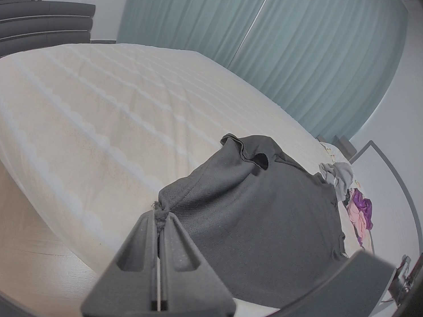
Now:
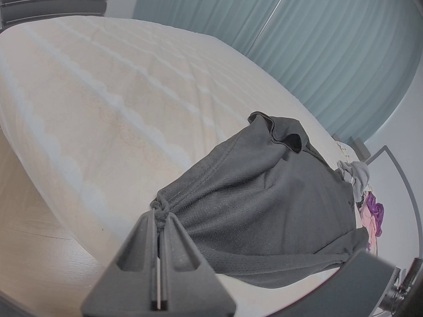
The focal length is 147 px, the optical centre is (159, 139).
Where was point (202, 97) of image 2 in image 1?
[178, 126]
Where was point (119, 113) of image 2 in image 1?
[106, 153]
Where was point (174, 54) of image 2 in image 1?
[154, 82]
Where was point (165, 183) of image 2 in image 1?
[144, 207]
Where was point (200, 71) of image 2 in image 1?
[177, 98]
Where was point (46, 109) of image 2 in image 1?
[48, 152]
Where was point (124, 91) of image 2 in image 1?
[109, 131]
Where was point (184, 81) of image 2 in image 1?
[162, 113]
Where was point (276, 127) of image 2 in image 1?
[247, 147]
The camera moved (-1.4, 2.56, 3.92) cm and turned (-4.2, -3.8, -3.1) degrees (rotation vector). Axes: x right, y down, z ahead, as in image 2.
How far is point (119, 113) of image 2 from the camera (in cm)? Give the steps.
Match in image 1: (106, 153)
Lens distortion: small
Corrected for the turn = (106, 153) rotated by (4.2, 3.8, 3.1) degrees = (117, 139)
Shift in y = 139 − 113 = 26 px
Pixels from centre = 139 − 139 = 0 px
Depth = (focal length × move down − pixels from centre × move ahead) / shift = (147 × 2.56 − 0 × 3.92) / 26 = (376.32 − 0) / 26 = 376.32 / 26 = 14.5 cm
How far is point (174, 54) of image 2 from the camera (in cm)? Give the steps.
Match in image 1: (154, 82)
Lens distortion: too large to triangulate
Depth by eye ≈ 30.4 cm
